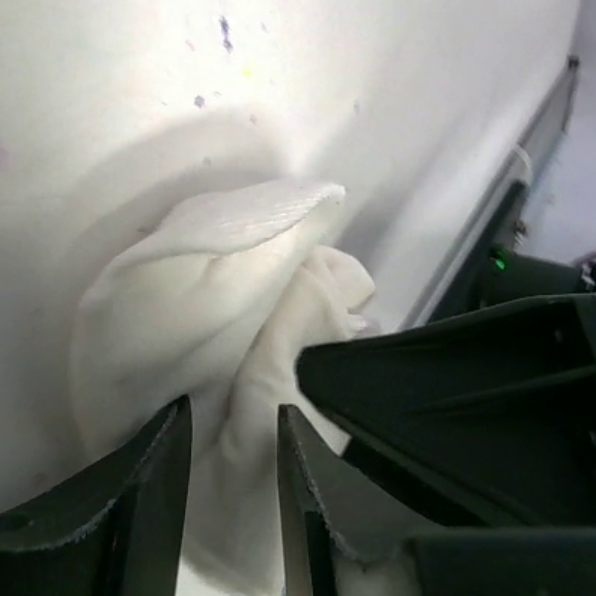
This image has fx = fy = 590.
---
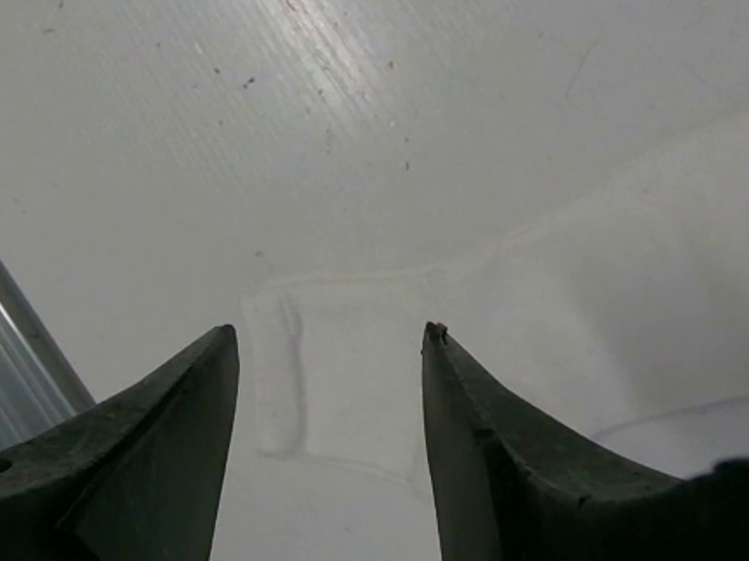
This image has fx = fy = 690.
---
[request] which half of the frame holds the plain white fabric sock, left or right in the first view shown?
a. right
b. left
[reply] b
